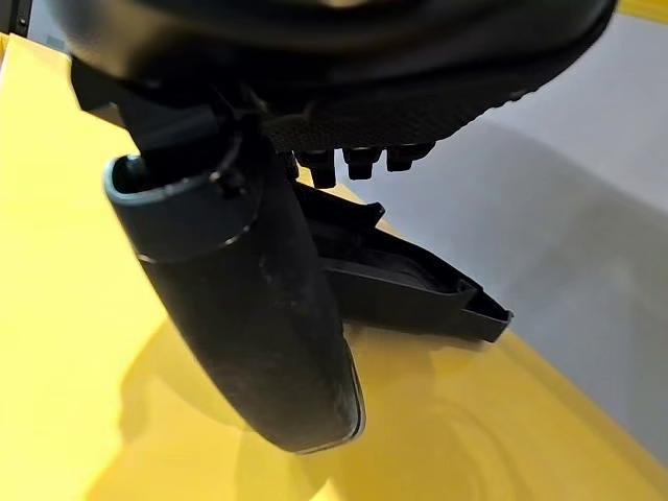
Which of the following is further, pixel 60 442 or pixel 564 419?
pixel 564 419

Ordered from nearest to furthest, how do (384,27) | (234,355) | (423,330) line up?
(384,27), (234,355), (423,330)

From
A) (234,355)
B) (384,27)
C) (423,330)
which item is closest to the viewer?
(384,27)

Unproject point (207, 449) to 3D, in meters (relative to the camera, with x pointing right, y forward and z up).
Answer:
(-0.038, 0.095, -0.057)

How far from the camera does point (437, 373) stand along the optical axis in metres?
0.189

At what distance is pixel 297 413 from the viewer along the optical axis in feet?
0.263

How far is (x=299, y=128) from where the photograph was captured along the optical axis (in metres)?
0.066

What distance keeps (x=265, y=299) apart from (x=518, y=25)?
0.201ft

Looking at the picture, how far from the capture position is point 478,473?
5.35 inches

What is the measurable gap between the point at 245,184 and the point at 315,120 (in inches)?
0.78

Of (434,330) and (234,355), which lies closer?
(234,355)

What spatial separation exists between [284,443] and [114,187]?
74 millimetres

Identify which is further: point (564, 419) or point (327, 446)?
point (564, 419)

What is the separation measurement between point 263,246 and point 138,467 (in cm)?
7.4

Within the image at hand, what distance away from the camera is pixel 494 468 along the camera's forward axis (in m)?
0.143

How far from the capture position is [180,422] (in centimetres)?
9.8

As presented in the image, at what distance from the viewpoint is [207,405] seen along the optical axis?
0.346 ft

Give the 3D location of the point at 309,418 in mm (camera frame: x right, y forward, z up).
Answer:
(-6, 81, -41)

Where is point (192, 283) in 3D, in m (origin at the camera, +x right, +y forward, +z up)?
(-0.027, 0.060, -0.004)

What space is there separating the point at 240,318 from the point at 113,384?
0.216 feet

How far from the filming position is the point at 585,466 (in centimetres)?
18.2

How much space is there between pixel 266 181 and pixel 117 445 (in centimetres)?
8.5

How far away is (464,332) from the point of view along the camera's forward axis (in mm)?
230
